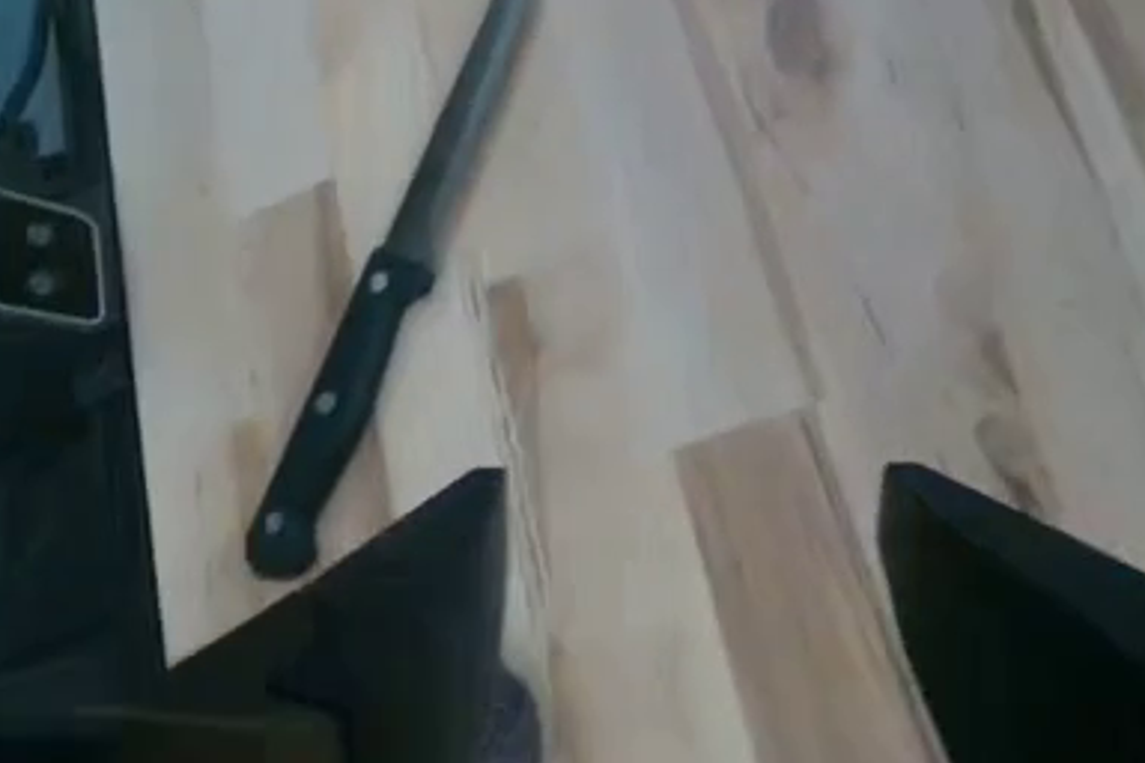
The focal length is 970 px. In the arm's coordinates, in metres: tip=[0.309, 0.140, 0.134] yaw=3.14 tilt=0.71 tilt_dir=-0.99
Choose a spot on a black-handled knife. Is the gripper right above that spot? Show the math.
Black-handled knife: pixel (404, 263)
Going straight down, the gripper lands at: (916, 528)
Gap right in the image ~ -0.143 m
Gap up in the image ~ 0.081 m
Image right, in the arm's axes = (cos(yaw), sin(yaw)) = (cos(3.14), sin(3.14)) = (-1.000, 0.002)
Image up, in the arm's axes = (-sin(yaw), cos(yaw)) = (-0.002, -1.000)
Move = gap right * image right + gap up * image up = -0.143 * (-1.000, 0.002) + 0.081 * (-0.002, -1.000) = (0.143, -0.081) m
Goal = tip + move = (0.309, 0.140) + (0.143, -0.081) = (0.452, 0.059) m
Length of the move = sqrt(0.143**2 + (-0.081)**2) = 0.164 m
Lined up (within 0.02 m)? 0.164 >= 0.02, so no
